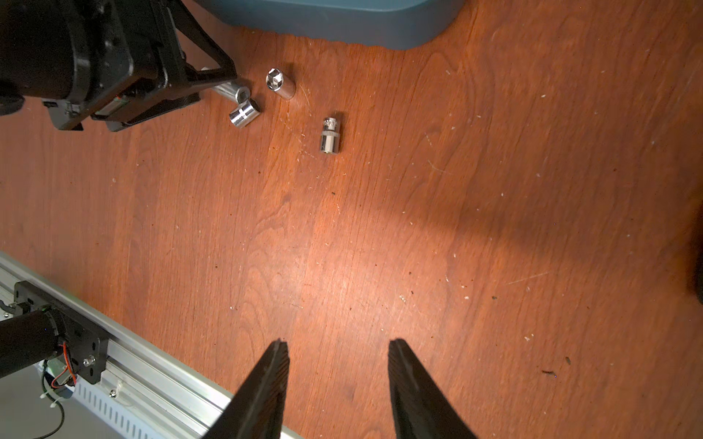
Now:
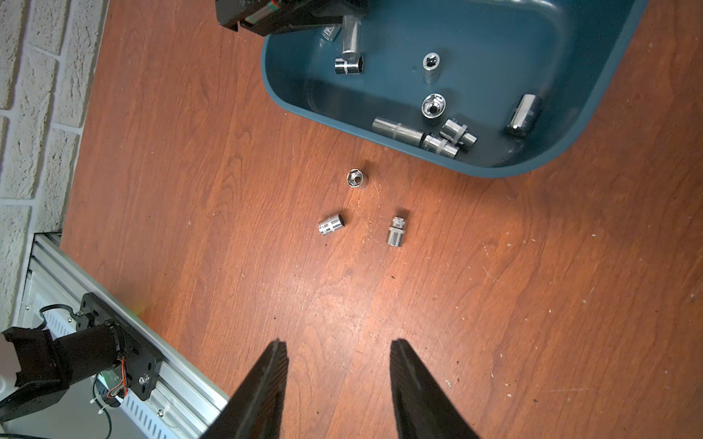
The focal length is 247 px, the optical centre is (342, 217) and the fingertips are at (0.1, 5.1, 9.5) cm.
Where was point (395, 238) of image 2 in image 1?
[329, 142]
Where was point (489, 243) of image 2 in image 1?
[432, 131]
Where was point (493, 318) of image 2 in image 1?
[443, 216]
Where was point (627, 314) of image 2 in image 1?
[584, 179]
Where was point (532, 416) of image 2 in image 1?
[491, 315]
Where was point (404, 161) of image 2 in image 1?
[332, 55]
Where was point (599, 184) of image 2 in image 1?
[545, 34]
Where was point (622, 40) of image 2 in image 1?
out of view
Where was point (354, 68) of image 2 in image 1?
out of view
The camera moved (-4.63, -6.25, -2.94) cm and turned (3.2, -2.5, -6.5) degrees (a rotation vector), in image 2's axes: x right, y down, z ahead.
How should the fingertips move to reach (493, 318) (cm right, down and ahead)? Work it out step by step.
Match in image 1: (443, 216)
Lens distortion: small, but non-square pixels can throw off triangulation
Estimated depth: about 21.0 cm
Right of the camera: about 12.9 cm
Down from the camera: about 8.1 cm
From the fingertips = (right, down, depth) - fingertips = (12.9, 8.1, 21.0) - (0.1, 5.1, 9.5) = (12.8, 3.0, 11.5) cm
Between the fingers? no
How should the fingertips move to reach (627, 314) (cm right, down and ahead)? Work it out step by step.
Match in image 1: (584, 179)
Lens distortion: small, but non-square pixels can throw off triangulation
Estimated depth: about 18.0 cm
Right of the camera: about 20.9 cm
Down from the camera: about 6.6 cm
From the fingertips = (right, down, depth) - fingertips = (20.9, 6.6, 18.0) - (0.1, 5.1, 9.5) = (20.8, 1.5, 8.5) cm
Between the fingers? no
